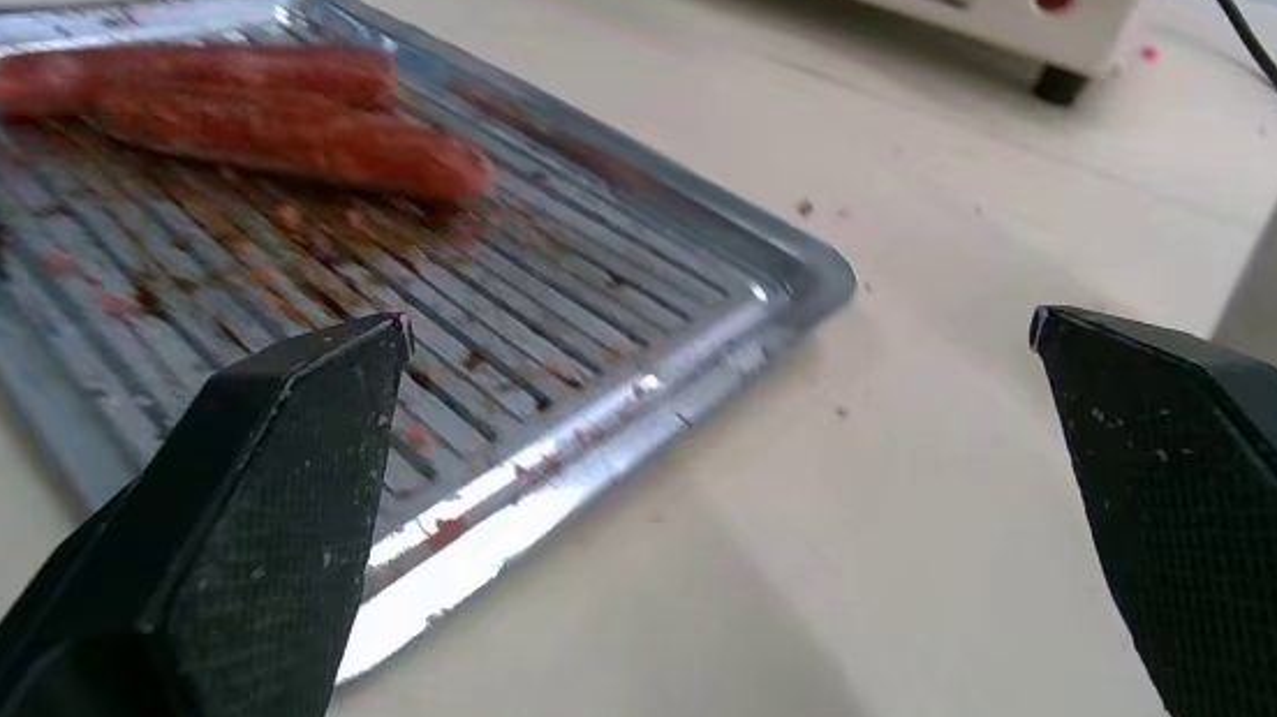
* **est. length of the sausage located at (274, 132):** 0.103 m.
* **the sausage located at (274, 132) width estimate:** 0.021 m.
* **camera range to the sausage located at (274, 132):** 0.220 m.
